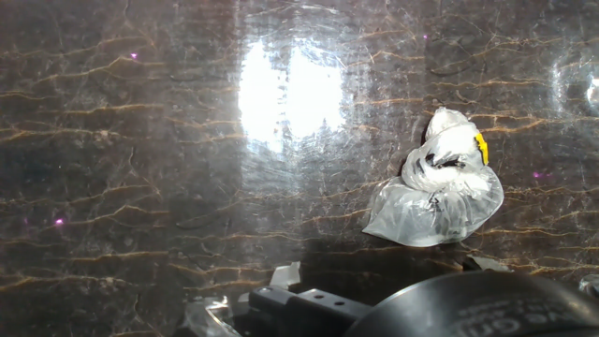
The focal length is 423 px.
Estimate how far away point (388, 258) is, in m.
0.42
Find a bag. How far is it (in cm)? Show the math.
Pixel: (438, 183)
Edges: (402, 244), (483, 138)
Span in the image = sqrt((483 - 402)^2 + (244 - 138)^2) = 133 px
Real span ≈ 12.0 cm
Distance from the camera = focal length * real span / span in the image = 423 * 12.0 / 133 = 38.2 cm
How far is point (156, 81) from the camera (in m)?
0.42
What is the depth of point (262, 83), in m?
0.42
